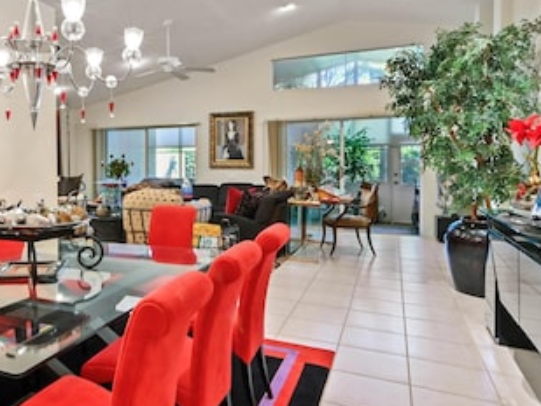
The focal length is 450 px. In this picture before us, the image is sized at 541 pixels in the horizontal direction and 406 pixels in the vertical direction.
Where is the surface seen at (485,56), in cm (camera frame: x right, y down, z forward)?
(167, -122, 418)

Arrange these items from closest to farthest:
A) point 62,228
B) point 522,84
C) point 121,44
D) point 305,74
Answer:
point 62,228
point 522,84
point 121,44
point 305,74

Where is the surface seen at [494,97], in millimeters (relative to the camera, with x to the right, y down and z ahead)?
(1700, -874, 4131)

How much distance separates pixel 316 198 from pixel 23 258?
434 cm

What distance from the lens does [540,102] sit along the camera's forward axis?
4181mm

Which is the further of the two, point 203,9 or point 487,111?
point 203,9

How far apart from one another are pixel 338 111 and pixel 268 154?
1.51 m

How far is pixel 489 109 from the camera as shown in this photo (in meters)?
4.17

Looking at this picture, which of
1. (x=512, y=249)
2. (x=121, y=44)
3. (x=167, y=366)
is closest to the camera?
(x=167, y=366)

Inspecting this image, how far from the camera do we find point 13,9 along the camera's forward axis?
3582 millimetres

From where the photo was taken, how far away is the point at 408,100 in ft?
16.1

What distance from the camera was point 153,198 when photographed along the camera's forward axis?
16.3 feet

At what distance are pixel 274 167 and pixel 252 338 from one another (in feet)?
22.7

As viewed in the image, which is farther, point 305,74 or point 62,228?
point 305,74

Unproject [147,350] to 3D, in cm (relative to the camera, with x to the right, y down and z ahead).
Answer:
(-31, 37, 112)

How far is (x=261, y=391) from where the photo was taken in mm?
2746

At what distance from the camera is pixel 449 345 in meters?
3.67

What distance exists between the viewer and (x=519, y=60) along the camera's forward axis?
13.5 feet

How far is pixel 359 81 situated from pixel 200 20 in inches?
136

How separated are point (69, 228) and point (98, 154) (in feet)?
27.6

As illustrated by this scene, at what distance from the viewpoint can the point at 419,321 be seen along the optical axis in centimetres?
416

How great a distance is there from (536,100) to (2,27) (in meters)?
4.52

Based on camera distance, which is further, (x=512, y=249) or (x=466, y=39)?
(x=466, y=39)
